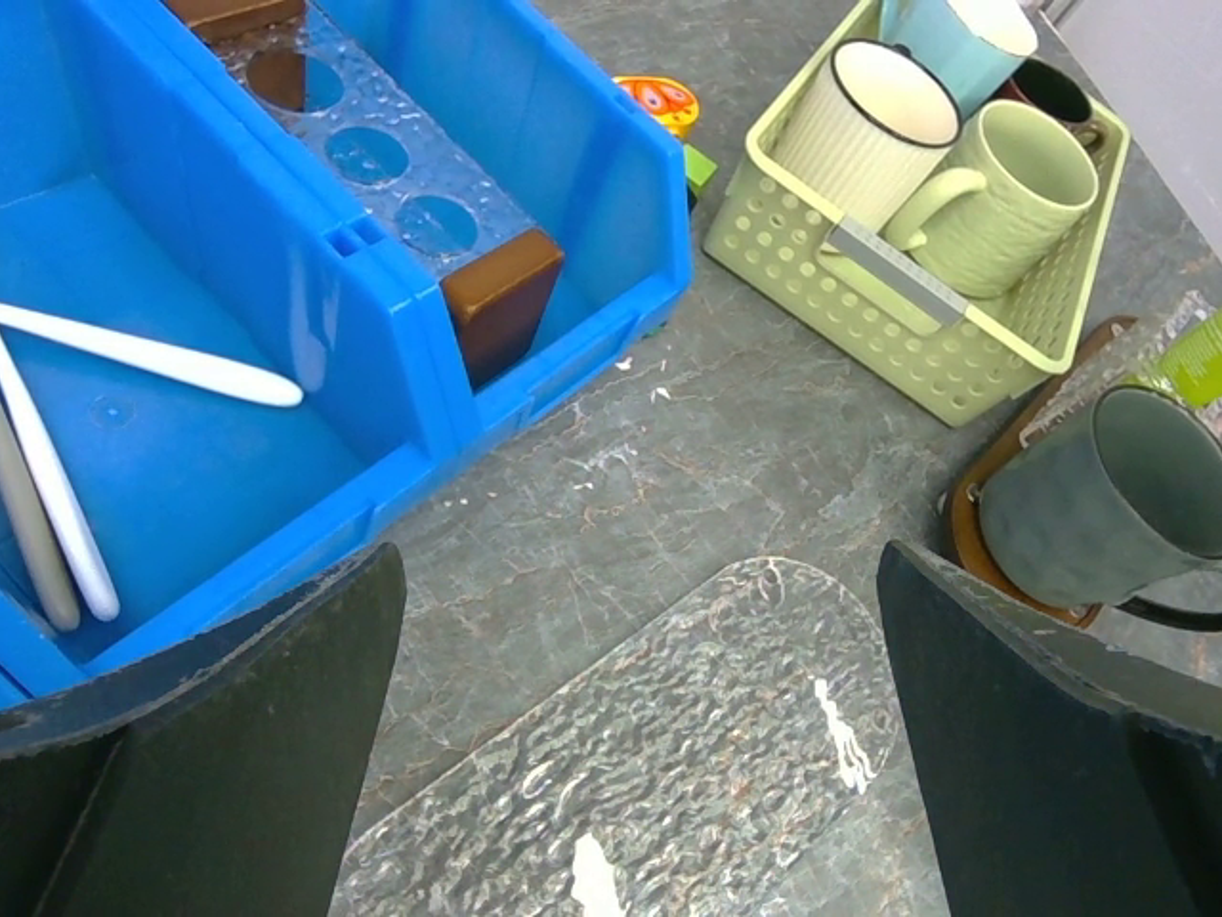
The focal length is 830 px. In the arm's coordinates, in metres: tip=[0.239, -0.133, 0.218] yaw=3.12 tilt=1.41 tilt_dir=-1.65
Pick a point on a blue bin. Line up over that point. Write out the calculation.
Blue bin: at (56, 113)
Where the gripper would land: (466, 762)
Error right in the picture: about -0.203 m
Error up in the picture: about 0.239 m
Picture right, in the arm's axes = (cos(yaw), sin(yaw)) = (cos(3.12), sin(3.12)) = (-1.000, 0.022)
Picture up, in the arm's axes = (-sin(yaw), cos(yaw)) = (-0.022, -1.000)
Move = error right * picture right + error up * picture up = -0.203 * (-1.000, 0.022) + 0.239 * (-0.022, -1.000) = (0.198, -0.243) m
Target = tip + move = (0.239, -0.133) + (0.198, -0.243) = (0.437, -0.376) m
Length of the move = sqrt(0.198^2 + (-0.243)^2) = 0.313 m
Lined up already (within 0.02 m)? 0.313 >= 0.02, so no
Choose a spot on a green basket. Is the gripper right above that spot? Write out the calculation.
Green basket: at (961, 363)
Where the gripper would land: (466, 762)
Error right in the picture: about 0.238 m
Error up in the picture: about 0.213 m
Picture right, in the arm's axes = (cos(yaw), sin(yaw)) = (cos(3.12), sin(3.12)) = (-1.000, 0.022)
Picture up, in the arm's axes = (-sin(yaw), cos(yaw)) = (-0.022, -1.000)
Move = error right * picture right + error up * picture up = 0.238 * (-1.000, 0.022) + 0.213 * (-0.022, -1.000) = (-0.243, -0.208) m
Target = tip + move = (0.239, -0.133) + (-0.243, -0.208) = (-0.004, -0.341) m
Length of the move = sqrt((-0.243)^2 + (-0.208)^2) = 0.320 m
Lined up (within 0.02 m)? 0.320 >= 0.02, so no
